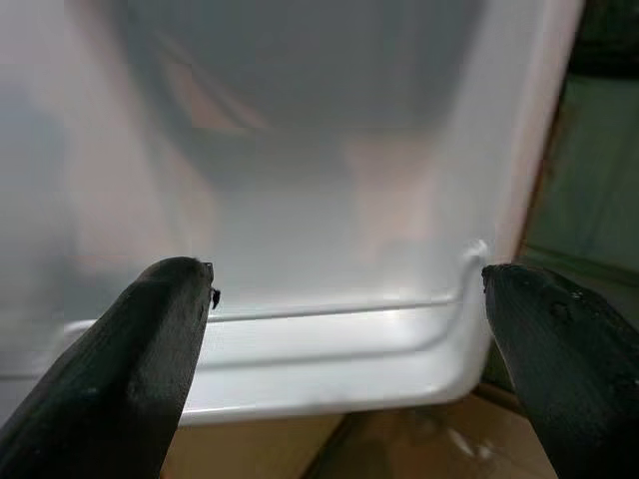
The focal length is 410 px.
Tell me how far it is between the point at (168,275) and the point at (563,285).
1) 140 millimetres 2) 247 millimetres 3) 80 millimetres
3

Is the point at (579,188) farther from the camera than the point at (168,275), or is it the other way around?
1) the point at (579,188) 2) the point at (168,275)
1

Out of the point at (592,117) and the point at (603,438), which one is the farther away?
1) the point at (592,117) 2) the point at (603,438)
1

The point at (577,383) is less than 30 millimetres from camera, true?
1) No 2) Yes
1

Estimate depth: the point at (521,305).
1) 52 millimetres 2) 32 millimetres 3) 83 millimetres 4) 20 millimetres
3

